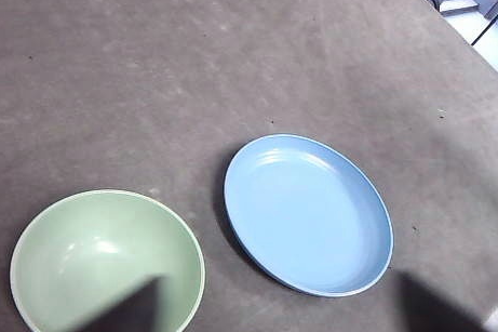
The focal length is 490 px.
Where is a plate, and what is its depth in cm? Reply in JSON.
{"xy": [306, 214], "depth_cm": 53.6}
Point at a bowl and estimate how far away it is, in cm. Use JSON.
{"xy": [102, 259], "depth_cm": 41.4}
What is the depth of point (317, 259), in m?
0.508
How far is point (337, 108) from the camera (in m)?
0.687
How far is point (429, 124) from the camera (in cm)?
76.2
